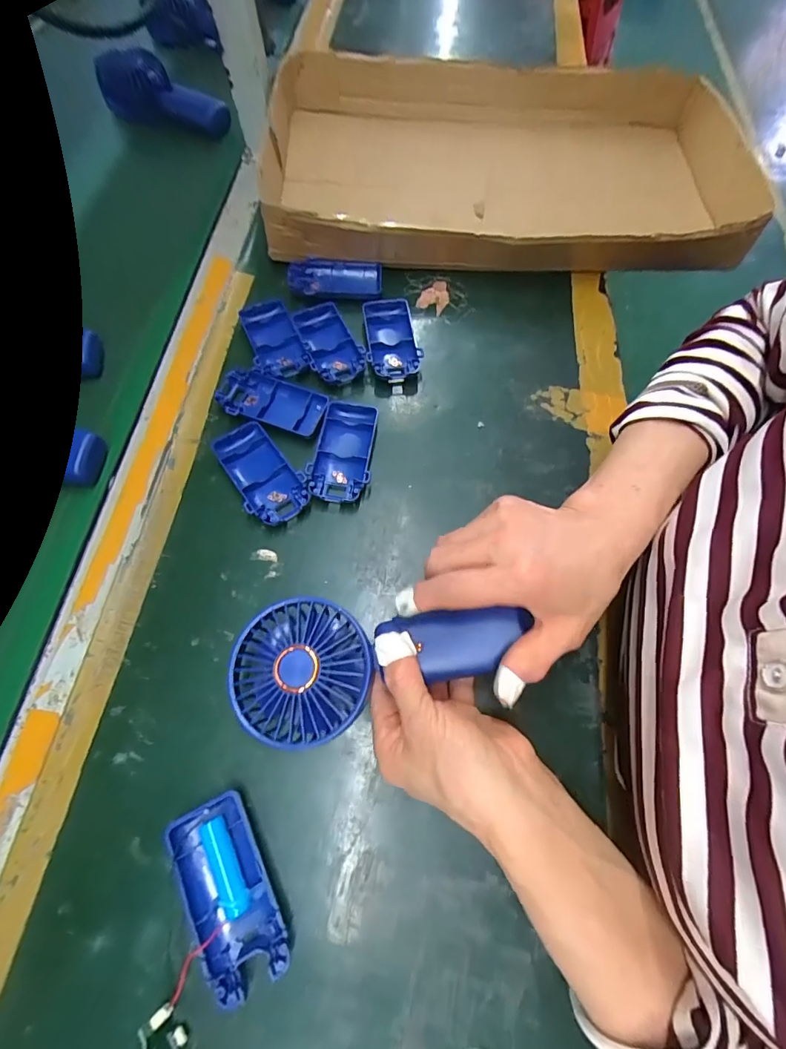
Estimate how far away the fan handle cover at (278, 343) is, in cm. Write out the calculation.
Endpoints: (261, 302), (288, 378)
Physical span: about 7.6 cm
Apparent span = sqrt((288 - 261)^2 + (378 - 302)^2) = 81 px
Focal length: about 430 px
Distance from the camera = focal length * physical span / apparent span = 430 * 7.6 / 81 = 40.3 cm
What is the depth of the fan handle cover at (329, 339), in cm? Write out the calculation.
Endpoints: (316, 304), (347, 384)
Physical span: about 8.1 cm
Apparent span = sqrt((347 - 316)^2 + (384 - 304)^2) = 86 px
Distance from the camera = focal length * physical span / apparent span = 430 * 8.1 / 86 = 40.5 cm
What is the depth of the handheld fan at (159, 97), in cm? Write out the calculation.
Endpoints: (98, 55), (219, 139)
Physical span: about 19.9 cm
Apparent span = sqrt((219 - 98)^2 + (139 - 55)^2) = 147 px
Distance from the camera = focal length * physical span / apparent span = 430 * 19.9 / 147 = 58.2 cm
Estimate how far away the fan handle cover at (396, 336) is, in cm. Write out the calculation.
Endpoints: (378, 300), (403, 381)
Physical span: about 8.1 cm
Apparent span = sqrt((403 - 378)^2 + (381 - 300)^2) = 85 px
Distance from the camera = focal length * physical span / apparent span = 430 * 8.1 / 85 = 41.0 cm
